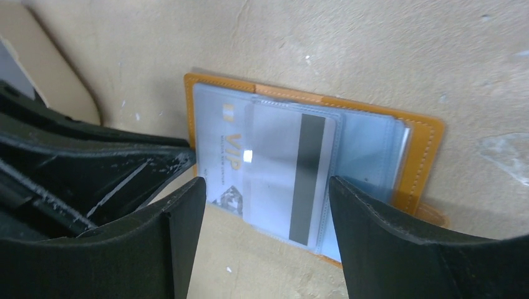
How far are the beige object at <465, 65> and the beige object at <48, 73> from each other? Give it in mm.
330 mm
